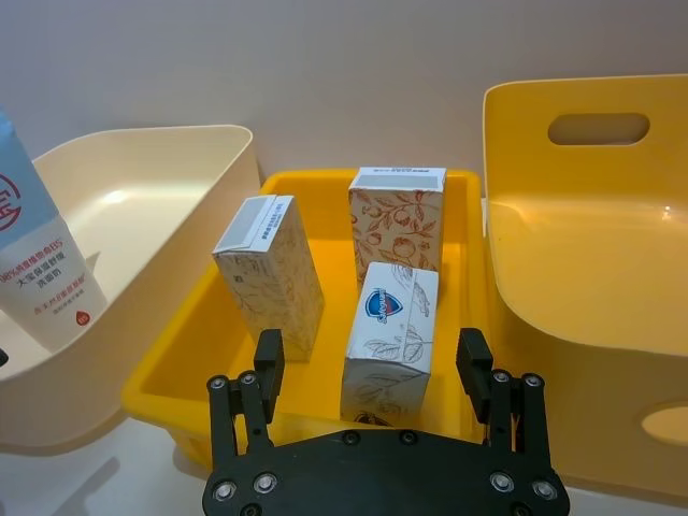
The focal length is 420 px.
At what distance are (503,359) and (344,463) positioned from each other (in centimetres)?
10.2

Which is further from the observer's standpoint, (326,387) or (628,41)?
(628,41)

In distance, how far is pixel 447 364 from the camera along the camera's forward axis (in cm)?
28.1

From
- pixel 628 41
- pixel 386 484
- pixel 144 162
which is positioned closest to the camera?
pixel 386 484

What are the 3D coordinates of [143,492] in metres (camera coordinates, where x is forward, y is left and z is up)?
(0.241, 0.117, -0.135)

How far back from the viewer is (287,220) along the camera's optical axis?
0.265 metres

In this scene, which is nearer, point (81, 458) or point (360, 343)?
point (360, 343)

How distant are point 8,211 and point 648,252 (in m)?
0.470

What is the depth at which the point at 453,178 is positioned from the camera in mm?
345

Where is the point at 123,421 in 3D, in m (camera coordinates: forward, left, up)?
(0.278, 0.148, -0.109)

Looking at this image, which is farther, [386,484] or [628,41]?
[628,41]

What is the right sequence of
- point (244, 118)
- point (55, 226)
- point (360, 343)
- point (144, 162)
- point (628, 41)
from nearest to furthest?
1. point (360, 343)
2. point (55, 226)
3. point (628, 41)
4. point (244, 118)
5. point (144, 162)

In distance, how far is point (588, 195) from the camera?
0.402 m

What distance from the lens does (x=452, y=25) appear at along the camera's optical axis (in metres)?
0.354

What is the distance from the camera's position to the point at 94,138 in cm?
50.5

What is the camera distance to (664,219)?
1.242 feet

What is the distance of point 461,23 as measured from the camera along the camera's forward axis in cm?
35.1

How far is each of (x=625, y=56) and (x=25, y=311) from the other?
0.478m

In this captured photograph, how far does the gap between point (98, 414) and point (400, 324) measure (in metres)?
0.211

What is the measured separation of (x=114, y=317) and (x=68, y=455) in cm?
9.5

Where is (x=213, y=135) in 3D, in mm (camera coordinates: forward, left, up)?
(476, 150, 138)

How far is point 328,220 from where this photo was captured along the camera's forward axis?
0.393 m

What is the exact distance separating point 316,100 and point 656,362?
0.371 metres
